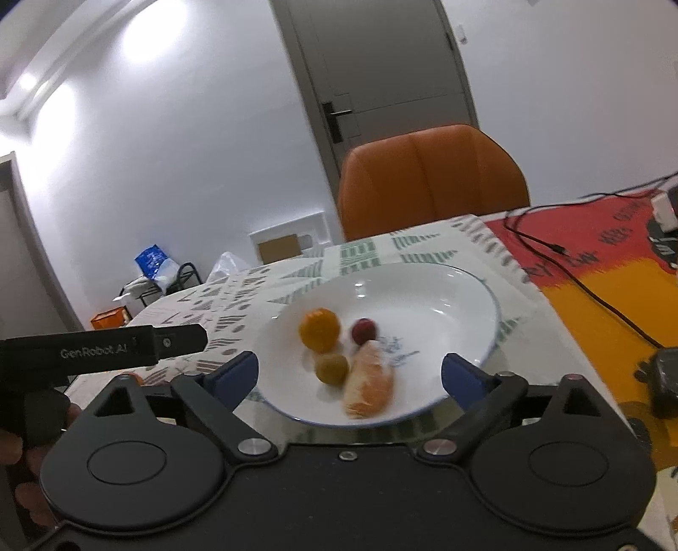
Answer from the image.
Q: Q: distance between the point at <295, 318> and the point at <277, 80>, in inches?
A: My estimate is 63.3 in.
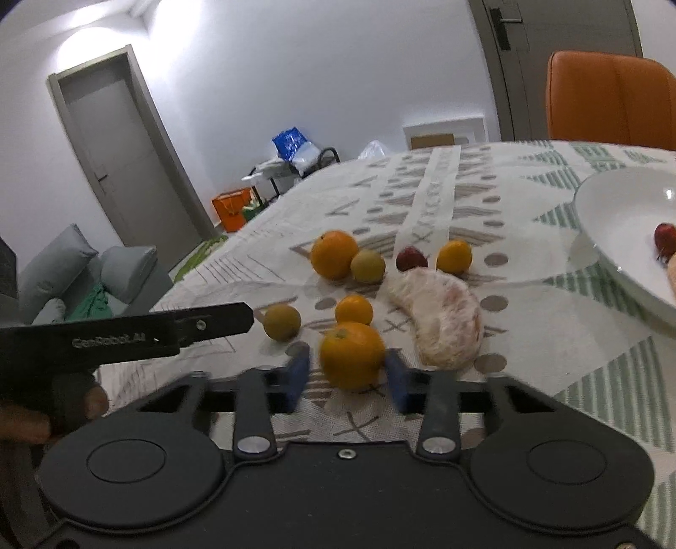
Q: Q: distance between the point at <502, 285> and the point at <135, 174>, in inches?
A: My estimate is 108.4 in.
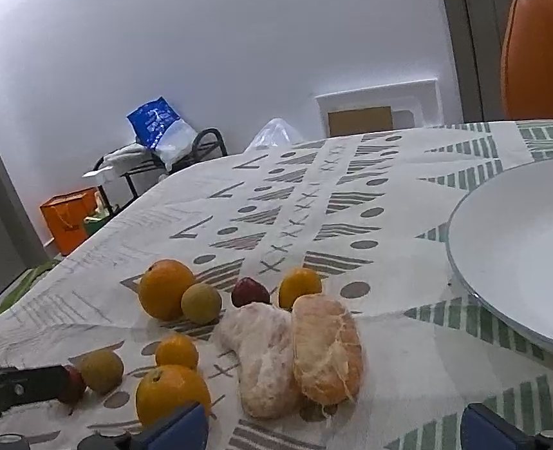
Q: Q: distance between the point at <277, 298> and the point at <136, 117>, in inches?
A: My estimate is 70.4 in.
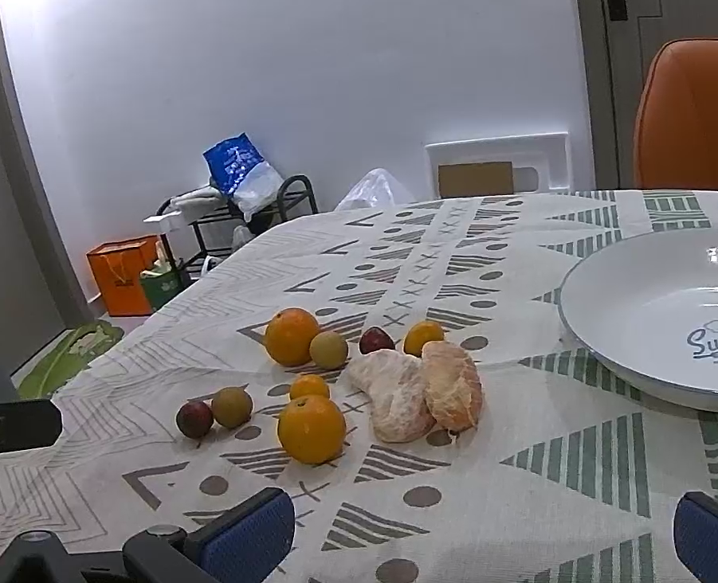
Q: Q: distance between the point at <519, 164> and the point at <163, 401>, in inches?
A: My estimate is 62.7 in.
